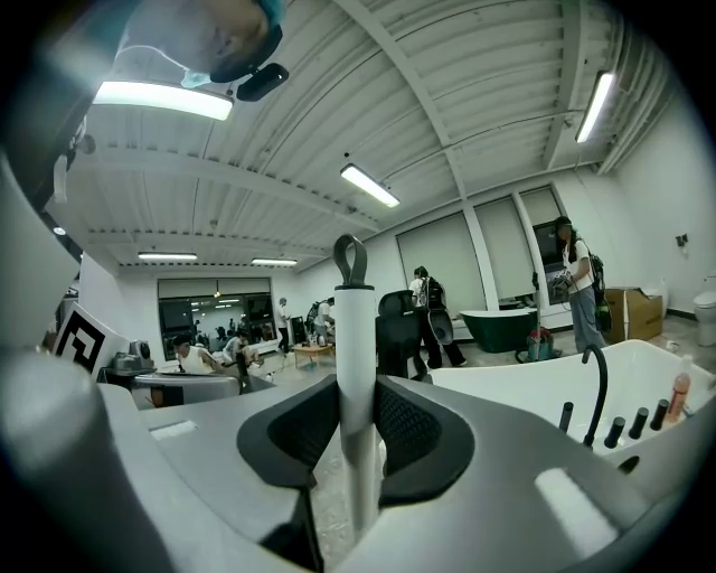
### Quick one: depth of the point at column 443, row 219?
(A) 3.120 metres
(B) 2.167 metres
(A) 3.120 metres

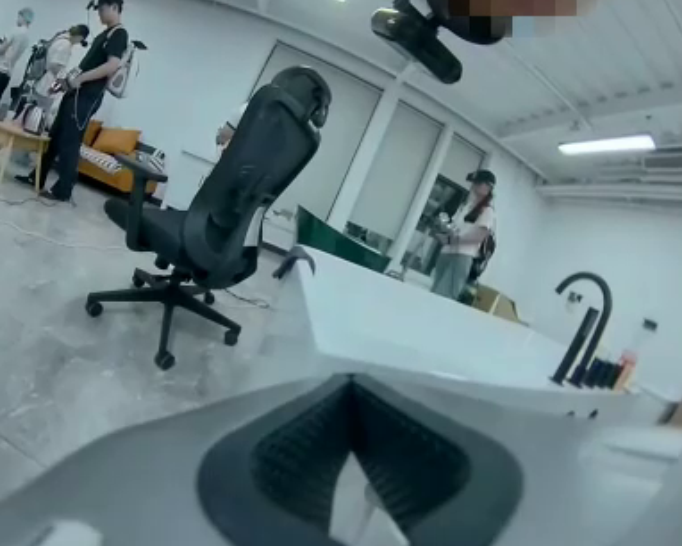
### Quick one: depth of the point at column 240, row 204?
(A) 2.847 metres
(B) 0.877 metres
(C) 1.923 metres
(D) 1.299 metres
(B) 0.877 metres

